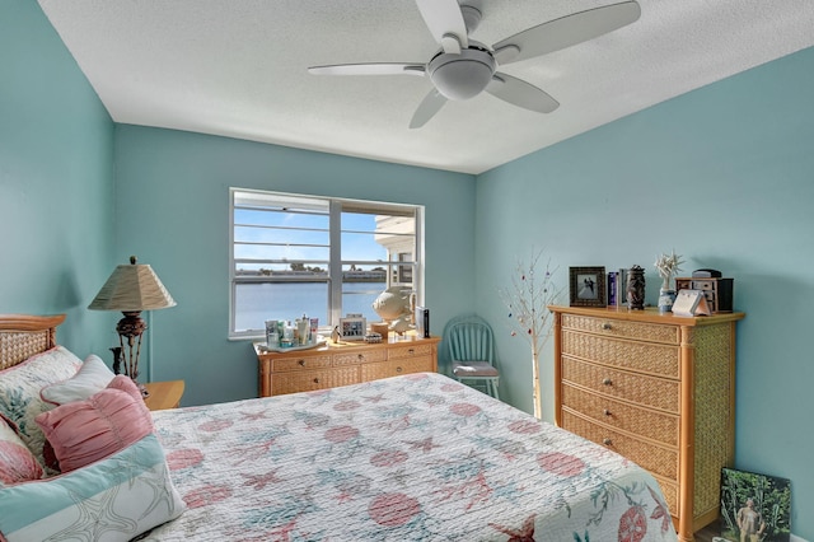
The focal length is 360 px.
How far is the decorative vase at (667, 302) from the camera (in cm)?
215.4
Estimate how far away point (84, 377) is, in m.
1.23
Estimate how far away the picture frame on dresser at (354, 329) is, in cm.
336.5
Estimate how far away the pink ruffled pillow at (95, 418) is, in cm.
106.9
